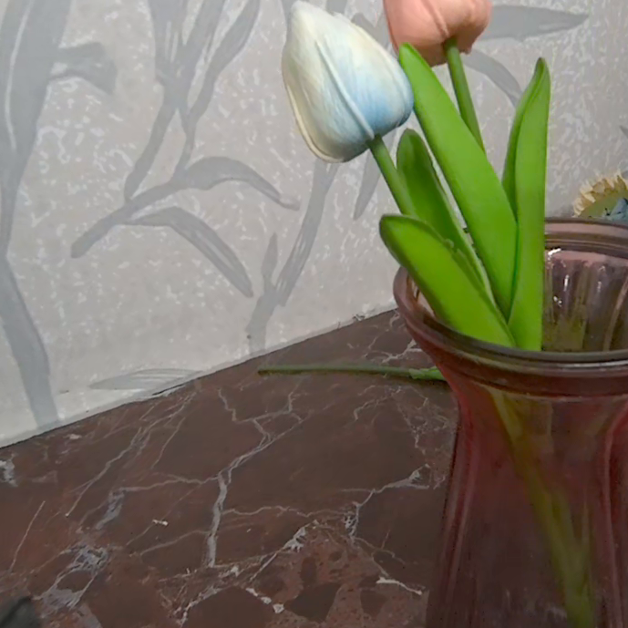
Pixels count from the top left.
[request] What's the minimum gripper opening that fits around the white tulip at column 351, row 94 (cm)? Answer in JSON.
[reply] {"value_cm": 3.0}
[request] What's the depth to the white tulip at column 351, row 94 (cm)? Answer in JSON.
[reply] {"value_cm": 17.2}
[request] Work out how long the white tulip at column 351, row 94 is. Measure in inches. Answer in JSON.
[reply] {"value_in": 1.7}
